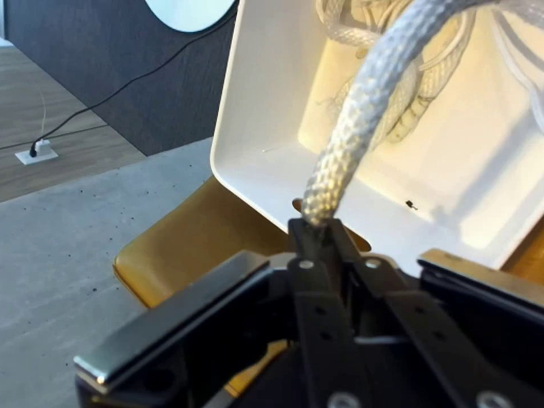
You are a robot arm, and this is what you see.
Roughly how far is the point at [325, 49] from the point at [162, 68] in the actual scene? The segment joining the point at [325, 49] and the point at [162, 68] has a length of 131.0 centimetres.
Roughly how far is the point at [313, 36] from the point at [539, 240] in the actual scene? The segment joining the point at [313, 36] and the point at [539, 240] has a length of 32.5 centimetres.
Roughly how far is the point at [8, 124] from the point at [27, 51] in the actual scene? The segment joining the point at [8, 124] and the point at [27, 51] has a length of 70.2 centimetres.
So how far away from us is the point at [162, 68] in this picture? From the viewpoint of this photo, the point at [162, 68] is 166.4 centimetres away.
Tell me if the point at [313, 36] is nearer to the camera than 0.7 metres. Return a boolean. true
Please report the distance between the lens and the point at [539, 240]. Looking through the camera, the point at [539, 240] is about 44.1 centimetres away.
